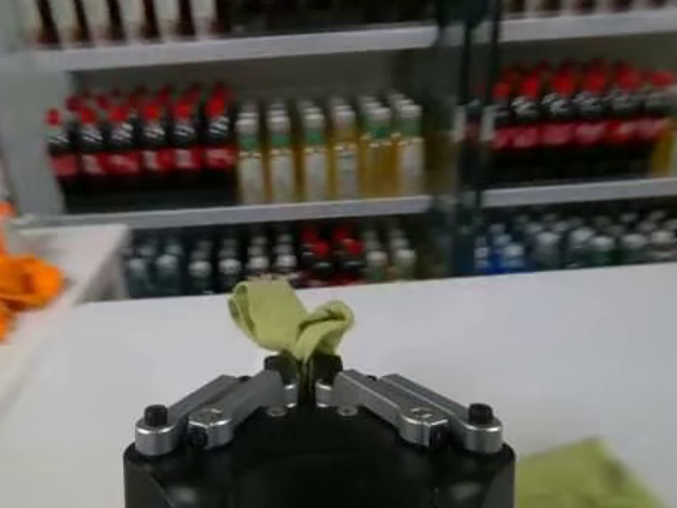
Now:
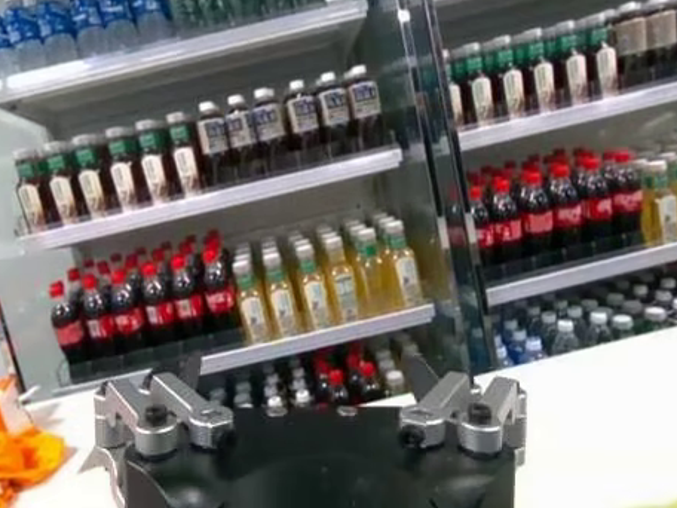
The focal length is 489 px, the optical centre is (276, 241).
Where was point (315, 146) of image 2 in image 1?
[347, 7]
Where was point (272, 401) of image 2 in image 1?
[256, 260]
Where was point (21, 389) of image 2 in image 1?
[17, 213]
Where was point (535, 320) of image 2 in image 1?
[519, 227]
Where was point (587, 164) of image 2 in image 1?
[623, 79]
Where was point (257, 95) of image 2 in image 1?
out of view
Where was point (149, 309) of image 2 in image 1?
[147, 153]
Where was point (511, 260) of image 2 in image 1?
[517, 167]
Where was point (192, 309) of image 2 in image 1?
[190, 161]
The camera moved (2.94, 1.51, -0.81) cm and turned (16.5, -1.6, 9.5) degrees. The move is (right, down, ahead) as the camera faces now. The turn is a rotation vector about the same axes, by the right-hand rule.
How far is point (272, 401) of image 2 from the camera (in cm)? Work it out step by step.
Match in image 1: (256, 260)
Lens distortion: small
With the camera's turn undone = (256, 260) rotated by (-16.5, 1.6, -9.5) degrees = (285, 408)
Parallax in x = 285 - 272 = 13 px
Pixels from centre = 285 - 276 = 9 px
Depth = (focal length * move right - pixels from centre * move ahead) / parallax = (489 * 2.94 - 9 * (-0.81)) / 13 = (1437.66 - (-7.29)) / 13 = 1444.95 / 13 = 111.2 cm
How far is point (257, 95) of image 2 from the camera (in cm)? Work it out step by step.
Match in image 1: out of view, so can't triangulate
Estimated depth ~ 106.7 cm
